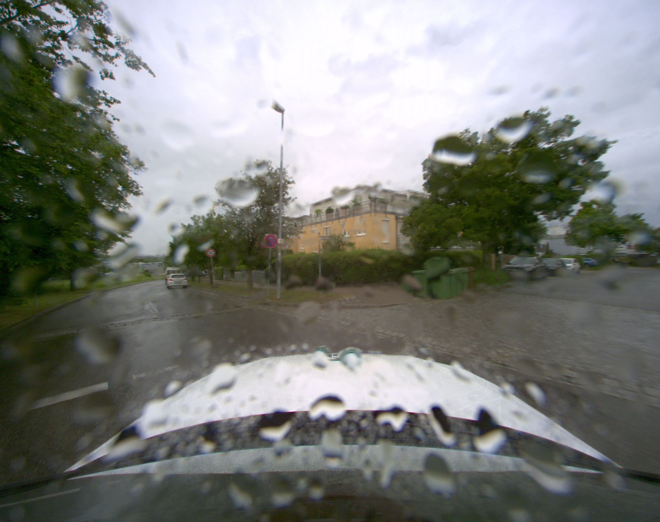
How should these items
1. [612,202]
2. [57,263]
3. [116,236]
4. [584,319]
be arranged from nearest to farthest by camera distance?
[584,319] → [57,263] → [116,236] → [612,202]

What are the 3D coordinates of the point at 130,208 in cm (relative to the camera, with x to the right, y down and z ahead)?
(-1100, -269, 1329)

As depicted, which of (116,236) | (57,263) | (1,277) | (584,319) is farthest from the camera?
(116,236)

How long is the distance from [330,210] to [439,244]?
1671 centimetres

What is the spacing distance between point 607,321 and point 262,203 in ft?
41.5

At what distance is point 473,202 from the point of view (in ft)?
38.3

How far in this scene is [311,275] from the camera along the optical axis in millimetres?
17442

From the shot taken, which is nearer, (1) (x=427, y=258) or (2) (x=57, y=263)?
(2) (x=57, y=263)

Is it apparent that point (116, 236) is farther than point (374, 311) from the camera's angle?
Yes

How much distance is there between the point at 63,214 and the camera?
946cm

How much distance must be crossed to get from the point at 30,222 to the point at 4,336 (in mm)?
5321

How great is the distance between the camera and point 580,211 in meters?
34.8

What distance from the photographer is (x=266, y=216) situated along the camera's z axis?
42.2 ft

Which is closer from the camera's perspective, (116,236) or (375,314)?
(375,314)

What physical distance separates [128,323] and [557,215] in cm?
1768

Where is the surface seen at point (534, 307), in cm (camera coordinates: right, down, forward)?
(624, 147, 769)

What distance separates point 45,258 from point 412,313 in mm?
13219

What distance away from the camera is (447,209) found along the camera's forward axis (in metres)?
11.5

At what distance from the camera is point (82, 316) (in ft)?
27.3

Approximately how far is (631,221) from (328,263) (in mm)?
39490

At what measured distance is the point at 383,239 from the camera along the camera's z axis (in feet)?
72.6

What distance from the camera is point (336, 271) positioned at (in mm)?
16116

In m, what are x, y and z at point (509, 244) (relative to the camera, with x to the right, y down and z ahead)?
(18.73, -1.57, 26.39)
